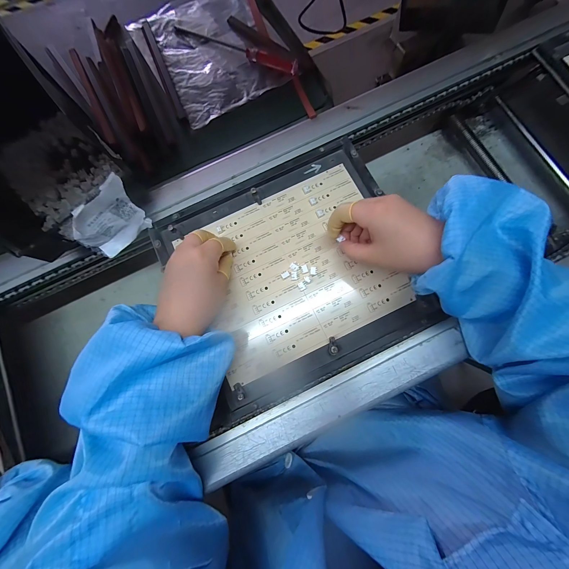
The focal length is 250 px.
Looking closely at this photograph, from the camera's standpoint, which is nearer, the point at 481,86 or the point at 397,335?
the point at 397,335

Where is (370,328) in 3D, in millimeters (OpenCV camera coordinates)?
(106, 54, 309)

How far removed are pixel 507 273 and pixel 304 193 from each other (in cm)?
24.2

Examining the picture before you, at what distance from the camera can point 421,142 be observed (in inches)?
18.50

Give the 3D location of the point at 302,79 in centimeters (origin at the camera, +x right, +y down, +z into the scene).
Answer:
(2.7, -30.7, 37.6)

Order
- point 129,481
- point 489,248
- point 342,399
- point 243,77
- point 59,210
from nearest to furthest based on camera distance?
point 129,481
point 489,248
point 342,399
point 59,210
point 243,77

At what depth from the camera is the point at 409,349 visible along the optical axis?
11.54 inches

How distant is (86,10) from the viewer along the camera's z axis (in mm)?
427

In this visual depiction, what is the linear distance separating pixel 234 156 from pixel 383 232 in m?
0.240

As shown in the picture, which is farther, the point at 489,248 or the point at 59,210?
the point at 59,210

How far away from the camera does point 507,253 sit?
22.6 cm

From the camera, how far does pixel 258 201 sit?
344 mm

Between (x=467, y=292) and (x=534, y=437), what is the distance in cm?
15.9

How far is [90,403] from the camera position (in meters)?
0.197

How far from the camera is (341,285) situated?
32.1cm

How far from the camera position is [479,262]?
222 mm

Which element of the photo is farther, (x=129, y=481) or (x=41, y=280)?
(x=41, y=280)

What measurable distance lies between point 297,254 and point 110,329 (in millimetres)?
217

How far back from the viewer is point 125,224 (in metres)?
0.322

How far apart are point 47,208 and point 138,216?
0.142 metres

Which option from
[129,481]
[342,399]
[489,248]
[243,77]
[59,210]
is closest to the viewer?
[129,481]

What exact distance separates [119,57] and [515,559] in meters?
0.683

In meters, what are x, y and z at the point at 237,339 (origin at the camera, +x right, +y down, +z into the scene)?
(-0.058, 0.068, 0.311)
